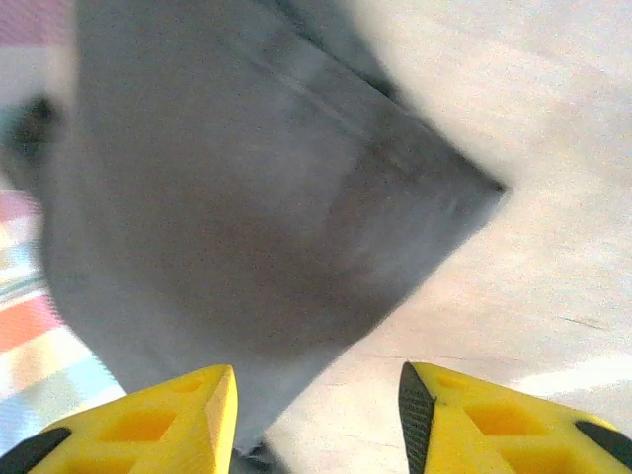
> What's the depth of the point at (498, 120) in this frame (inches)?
6.6 inches
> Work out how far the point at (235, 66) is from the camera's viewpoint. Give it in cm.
24.8 centimetres
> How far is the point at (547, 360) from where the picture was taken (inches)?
7.5 inches
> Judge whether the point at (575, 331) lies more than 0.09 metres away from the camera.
yes
